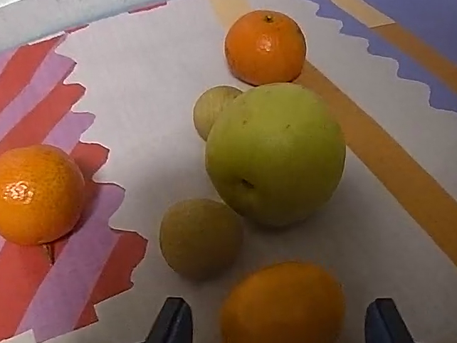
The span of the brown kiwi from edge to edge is 3 centimeters.
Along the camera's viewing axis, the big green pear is 14 centimeters out.
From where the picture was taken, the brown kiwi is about 14 centimeters away.
